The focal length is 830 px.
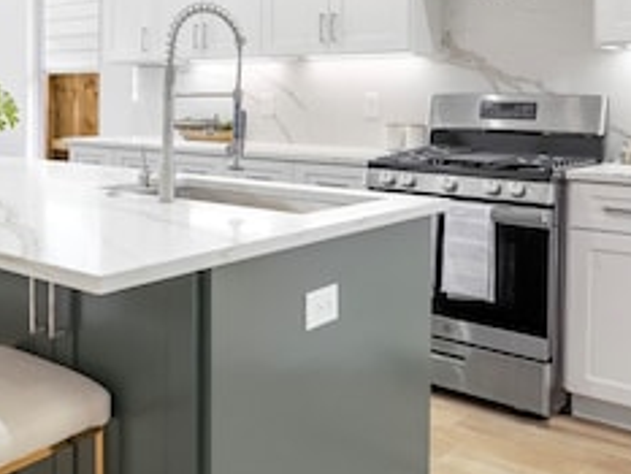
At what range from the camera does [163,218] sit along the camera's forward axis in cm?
185

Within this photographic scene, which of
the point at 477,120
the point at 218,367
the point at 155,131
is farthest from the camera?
the point at 155,131

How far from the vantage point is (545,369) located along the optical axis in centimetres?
345

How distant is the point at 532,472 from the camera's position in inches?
120

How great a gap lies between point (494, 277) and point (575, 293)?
0.93 feet

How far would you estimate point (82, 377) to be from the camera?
179 cm

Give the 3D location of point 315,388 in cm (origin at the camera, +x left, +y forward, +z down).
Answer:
(2, 197, 33)

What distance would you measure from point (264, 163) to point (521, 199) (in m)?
1.28

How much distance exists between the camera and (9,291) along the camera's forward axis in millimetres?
2071

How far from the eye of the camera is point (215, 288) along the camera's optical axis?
63.9 inches

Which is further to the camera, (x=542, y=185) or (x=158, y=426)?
(x=542, y=185)

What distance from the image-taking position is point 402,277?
2.29m

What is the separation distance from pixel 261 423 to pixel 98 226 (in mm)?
528

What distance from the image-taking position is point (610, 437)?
3.42 metres

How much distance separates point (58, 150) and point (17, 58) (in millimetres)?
803

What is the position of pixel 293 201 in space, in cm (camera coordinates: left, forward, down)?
(7, 243, -11)

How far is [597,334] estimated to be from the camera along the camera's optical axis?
3.44 meters

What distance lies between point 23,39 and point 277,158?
10.00 feet

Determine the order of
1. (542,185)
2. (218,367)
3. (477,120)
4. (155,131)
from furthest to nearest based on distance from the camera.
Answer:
1. (155,131)
2. (477,120)
3. (542,185)
4. (218,367)

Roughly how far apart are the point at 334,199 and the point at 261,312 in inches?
25.7

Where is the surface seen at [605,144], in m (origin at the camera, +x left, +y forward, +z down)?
(-1.19, 3.80, -0.42)

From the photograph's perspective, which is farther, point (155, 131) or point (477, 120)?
point (155, 131)

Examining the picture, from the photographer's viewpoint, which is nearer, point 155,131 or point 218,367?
point 218,367
